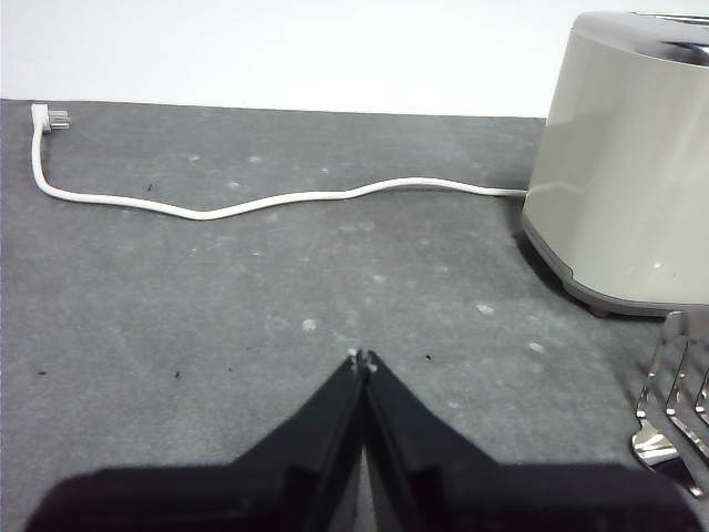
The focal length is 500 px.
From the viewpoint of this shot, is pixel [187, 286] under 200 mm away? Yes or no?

No

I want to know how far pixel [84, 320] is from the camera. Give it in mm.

Around 317 mm

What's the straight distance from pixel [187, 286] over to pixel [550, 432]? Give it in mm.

Around 249 mm

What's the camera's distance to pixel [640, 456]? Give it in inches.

Around 10.1 in

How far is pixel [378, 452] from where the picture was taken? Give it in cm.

Around 10.1 cm

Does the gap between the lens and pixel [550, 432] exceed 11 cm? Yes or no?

Yes

